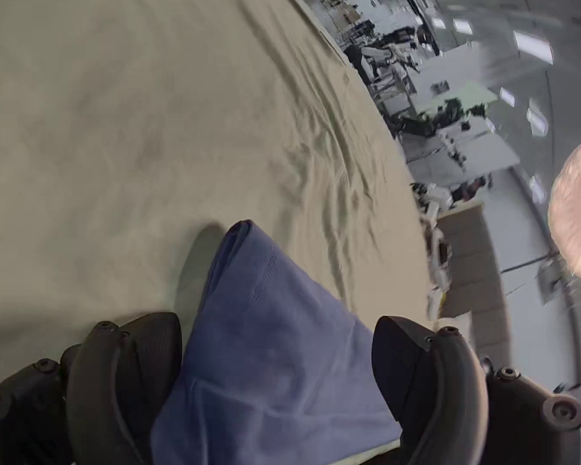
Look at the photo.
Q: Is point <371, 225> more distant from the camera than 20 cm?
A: yep
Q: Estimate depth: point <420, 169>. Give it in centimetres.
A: Estimated at 321.0 cm.
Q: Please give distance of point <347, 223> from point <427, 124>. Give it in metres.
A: Somewhere around 2.898 m.
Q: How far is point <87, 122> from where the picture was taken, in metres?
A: Roughly 0.077 m from the viewpoint.
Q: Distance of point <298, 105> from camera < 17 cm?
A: nope
